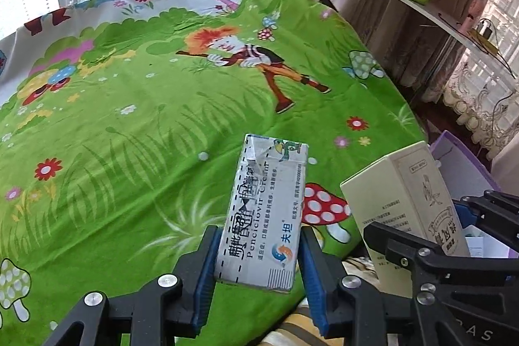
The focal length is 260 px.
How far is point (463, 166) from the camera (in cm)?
36.7
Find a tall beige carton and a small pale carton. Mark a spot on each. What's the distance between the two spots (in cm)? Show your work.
Tall beige carton: at (402, 192), depth: about 12.7 cm
Small pale carton: at (258, 248), depth: about 10.2 cm
Difference across the image: about 8.2 cm
Depth difference = 12.7 - 10.2 = 2.5 cm
Total distance = sqrt(difference across the image^2 + depth difference^2) = sqrt(8.2^2 + 2.5^2) = 8.6 cm
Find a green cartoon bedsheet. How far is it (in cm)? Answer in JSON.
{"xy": [85, 145], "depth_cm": 25.0}
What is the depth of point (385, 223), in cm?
13.7
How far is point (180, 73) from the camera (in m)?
0.343
